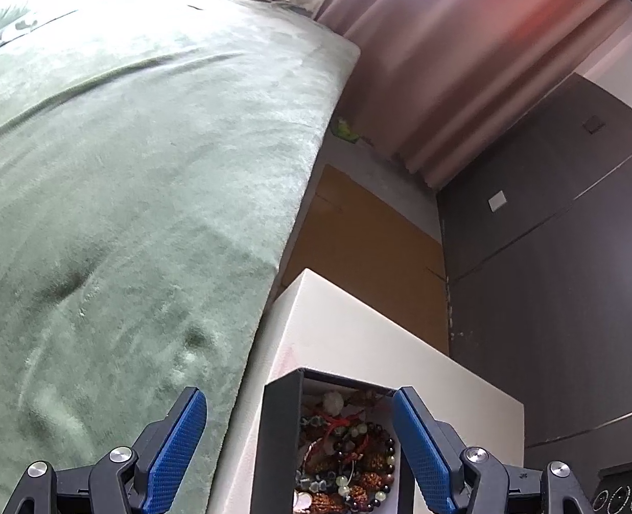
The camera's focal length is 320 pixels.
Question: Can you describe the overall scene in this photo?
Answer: A gripper with two blue-padded fingers is held over a pale bedside surface, where an open dark box holds beaded jewellery. A bed with a soft green cover fills the left side. Pinkish curtains hang at the back, next to a dark panelled wall on the right.

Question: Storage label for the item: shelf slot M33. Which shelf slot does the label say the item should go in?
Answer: The item should go in shelf slot M33.

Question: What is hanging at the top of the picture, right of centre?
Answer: A pinkish curtain

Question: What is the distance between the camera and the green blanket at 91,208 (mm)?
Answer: 222

